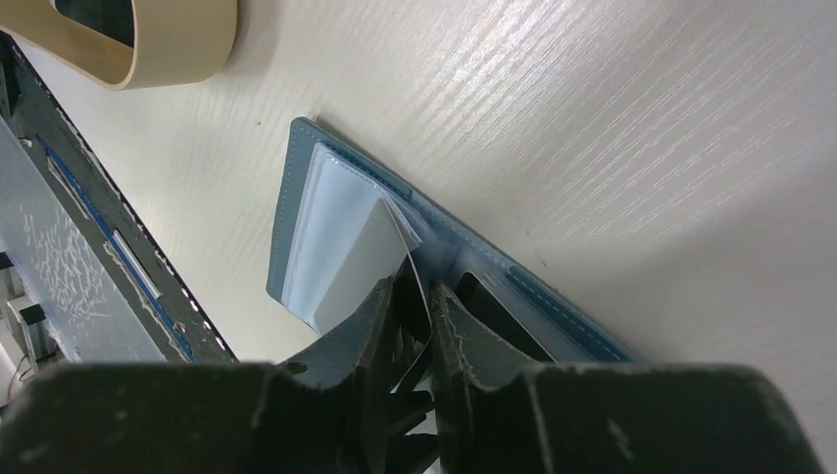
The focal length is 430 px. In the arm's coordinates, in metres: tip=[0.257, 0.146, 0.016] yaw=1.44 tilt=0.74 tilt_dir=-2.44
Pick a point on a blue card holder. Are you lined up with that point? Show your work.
Blue card holder: pixel (454, 257)
Where the gripper would land if lowered straight down: (411, 286)
Gap right in the image ≈ 0.013 m
Gap up in the image ≈ 0.012 m
Image right, in the arm's axes = (cos(yaw), sin(yaw)) = (cos(1.44), sin(1.44)) = (0.130, 0.991)
Image up, in the arm's axes = (-sin(yaw), cos(yaw)) = (-0.991, 0.130)
Move = gap right × image right + gap up × image up = 0.013 × (0.130, 0.991) + 0.012 × (-0.991, 0.130) = (-0.010, 0.014) m
New position = tip + move = (0.257, 0.146) + (-0.010, 0.014) = (0.247, 0.160) m
Distance to move = √((-0.010)² + 0.014²) = 0.017 m
Lined up (within 0.02 m)? 0.017 < 0.02, so yes
